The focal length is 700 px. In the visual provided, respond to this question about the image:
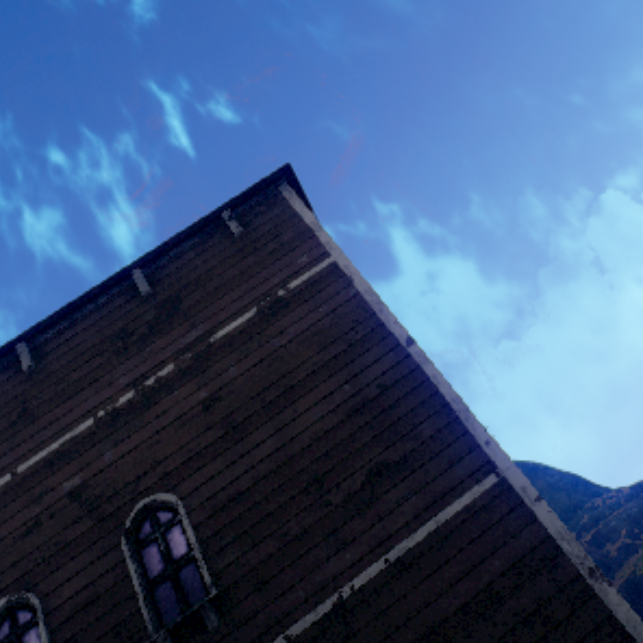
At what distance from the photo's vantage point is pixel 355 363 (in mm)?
9724

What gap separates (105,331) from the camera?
11.4 m

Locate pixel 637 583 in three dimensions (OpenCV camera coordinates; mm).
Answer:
(12361, 9934, 29496)

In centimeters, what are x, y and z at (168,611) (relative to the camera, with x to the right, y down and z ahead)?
(-180, 332, 909)

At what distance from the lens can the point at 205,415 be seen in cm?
1004

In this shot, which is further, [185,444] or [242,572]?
[185,444]

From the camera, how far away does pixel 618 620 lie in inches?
292

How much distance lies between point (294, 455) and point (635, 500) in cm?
3585

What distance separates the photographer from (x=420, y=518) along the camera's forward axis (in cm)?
849

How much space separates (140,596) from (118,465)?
69.5 inches

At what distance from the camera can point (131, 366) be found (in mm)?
10905

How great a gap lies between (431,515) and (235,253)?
517 centimetres

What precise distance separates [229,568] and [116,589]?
57.6 inches

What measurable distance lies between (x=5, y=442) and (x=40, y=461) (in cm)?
81

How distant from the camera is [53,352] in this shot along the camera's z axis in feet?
37.9

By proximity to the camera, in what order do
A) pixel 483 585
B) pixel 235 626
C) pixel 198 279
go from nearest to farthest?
pixel 483 585 → pixel 235 626 → pixel 198 279

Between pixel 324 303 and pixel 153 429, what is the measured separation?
2955 mm

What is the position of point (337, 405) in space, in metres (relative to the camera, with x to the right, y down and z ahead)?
(0.22, 1.04, 9.49)

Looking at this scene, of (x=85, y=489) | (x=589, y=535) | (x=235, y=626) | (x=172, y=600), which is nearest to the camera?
(x=235, y=626)

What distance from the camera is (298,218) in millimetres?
11380

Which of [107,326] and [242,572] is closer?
[242,572]

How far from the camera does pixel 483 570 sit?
8022mm
